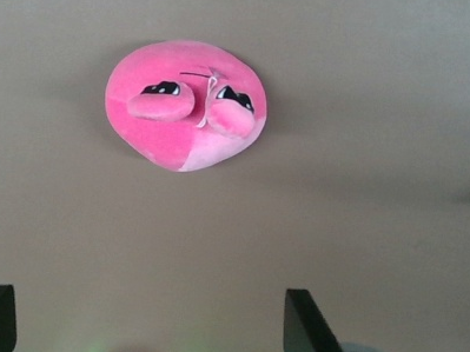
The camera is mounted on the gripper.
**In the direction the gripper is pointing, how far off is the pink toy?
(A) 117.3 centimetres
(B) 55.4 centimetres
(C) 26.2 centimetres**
(C)

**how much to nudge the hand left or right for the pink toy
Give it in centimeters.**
right by 1.5 centimetres

